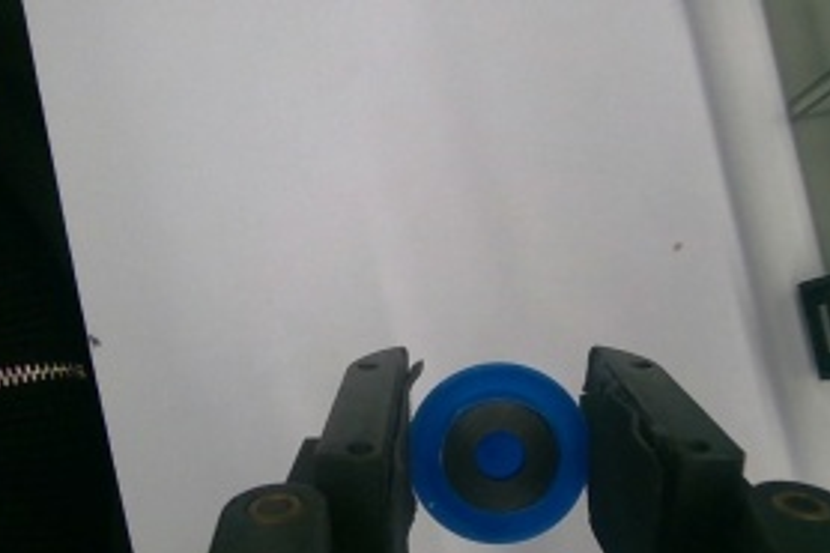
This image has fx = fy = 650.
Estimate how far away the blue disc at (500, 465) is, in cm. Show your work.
Real size: about 2.5 cm
Edge pixels: (500, 366), (500, 542)
Size in the image = 542 - 366 = 176 px
Depth = focal length * real size / size in the image = 650 * 2.5 / 176 = 9.2 cm
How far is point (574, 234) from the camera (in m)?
0.176
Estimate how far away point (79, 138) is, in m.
0.172
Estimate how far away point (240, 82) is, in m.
0.174
